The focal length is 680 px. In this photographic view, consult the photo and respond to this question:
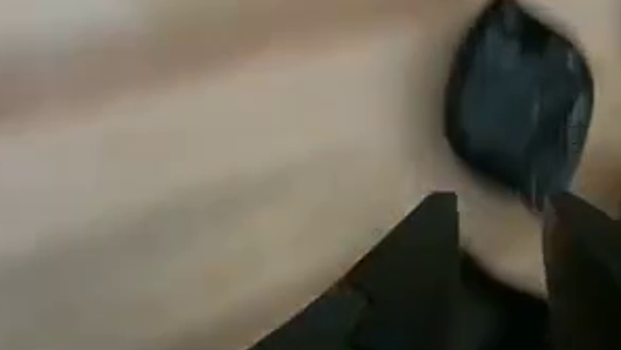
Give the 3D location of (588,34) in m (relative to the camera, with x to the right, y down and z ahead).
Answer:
(0.154, -0.078, 0.354)

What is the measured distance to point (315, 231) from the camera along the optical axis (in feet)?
1.052

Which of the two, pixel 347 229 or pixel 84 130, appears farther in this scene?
pixel 347 229

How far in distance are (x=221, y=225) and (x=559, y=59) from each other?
17.9 centimetres

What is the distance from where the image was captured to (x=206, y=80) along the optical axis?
0.307 m

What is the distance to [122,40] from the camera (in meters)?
0.296

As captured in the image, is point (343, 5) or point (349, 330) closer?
point (349, 330)

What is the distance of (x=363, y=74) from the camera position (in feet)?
1.067

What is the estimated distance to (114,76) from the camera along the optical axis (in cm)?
29.6

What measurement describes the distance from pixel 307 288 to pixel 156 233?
0.229 ft

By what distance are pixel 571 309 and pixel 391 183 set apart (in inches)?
9.60

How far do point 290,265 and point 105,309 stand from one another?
0.076m

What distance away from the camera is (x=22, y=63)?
0.929 feet

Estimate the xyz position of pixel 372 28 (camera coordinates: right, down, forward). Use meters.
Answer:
(0.030, -0.070, 0.321)

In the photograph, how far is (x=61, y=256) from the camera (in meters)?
0.296

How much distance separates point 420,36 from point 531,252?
0.422 ft

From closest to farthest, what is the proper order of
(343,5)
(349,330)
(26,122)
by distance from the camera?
(349,330) → (26,122) → (343,5)

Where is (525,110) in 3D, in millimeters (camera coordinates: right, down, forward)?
(106, -32, 323)

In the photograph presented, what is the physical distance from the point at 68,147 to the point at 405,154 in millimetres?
148

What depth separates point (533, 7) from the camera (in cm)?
34.3

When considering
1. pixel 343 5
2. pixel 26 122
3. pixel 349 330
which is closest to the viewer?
pixel 349 330

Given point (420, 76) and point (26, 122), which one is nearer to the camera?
point (26, 122)

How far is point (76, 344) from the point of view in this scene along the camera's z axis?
11.66 inches
